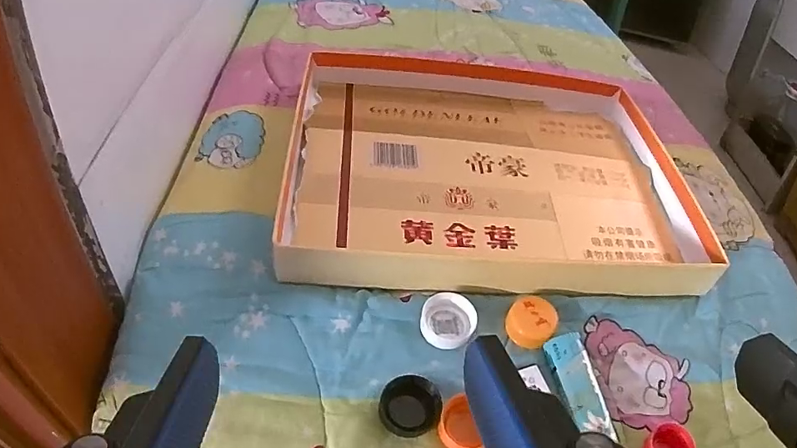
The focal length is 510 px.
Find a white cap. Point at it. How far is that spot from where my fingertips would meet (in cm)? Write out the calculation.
Where the fingertips would meet: pixel (341, 345), depth ≈ 13.1 cm
White cap: pixel (448, 320), depth ≈ 27.5 cm
Ahead = object depth − fingertip depth = 27.5 − 13.1 = 14.4 cm
Right of the fingertips ≈ 5.9 cm
Down from the fingertips ≈ 2.5 cm
Distance = √(ahead² + right² + down²) = √(14.4² + 5.9² + 2.5²) = 15.8 cm
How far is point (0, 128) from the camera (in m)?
0.165
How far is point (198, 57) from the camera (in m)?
0.410
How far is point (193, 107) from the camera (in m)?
0.400
